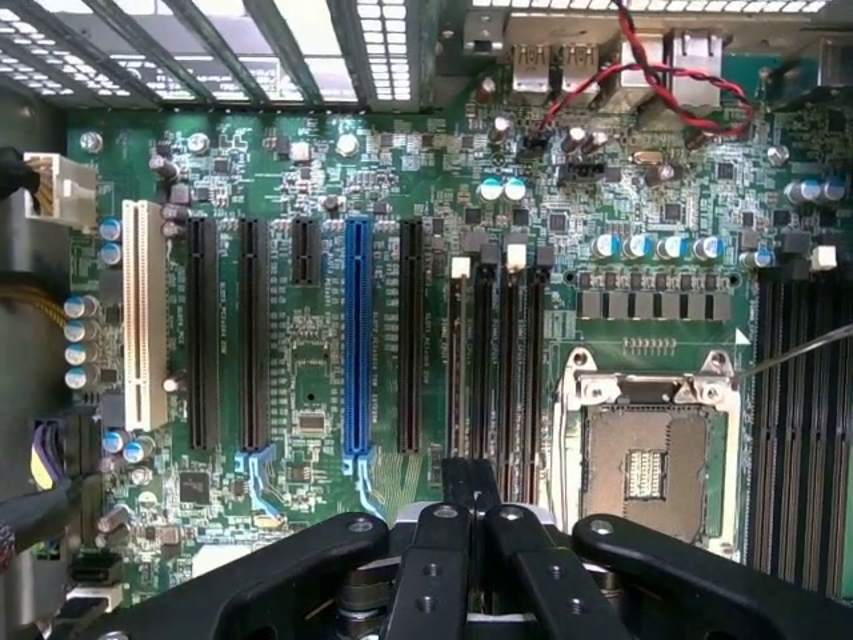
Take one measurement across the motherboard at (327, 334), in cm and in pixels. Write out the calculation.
Real size ~ 27.3 cm
Edge pixels: (69, 352), (758, 305)
Apparent size = sqrt((758 - 69)**2 + (352 - 305)**2) = 691 px
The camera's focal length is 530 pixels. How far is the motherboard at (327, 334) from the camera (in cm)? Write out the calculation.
Depth = focal length * real size / apparent size = 530 * 27.3 / 691 = 20.9 cm
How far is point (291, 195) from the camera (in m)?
0.207
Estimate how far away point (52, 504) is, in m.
0.153
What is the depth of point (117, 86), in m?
0.183
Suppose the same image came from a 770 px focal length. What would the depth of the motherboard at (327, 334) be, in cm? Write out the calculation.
Depth = focal length * real size / apparent size = 770 * 27.3 / 691 = 30.4 cm
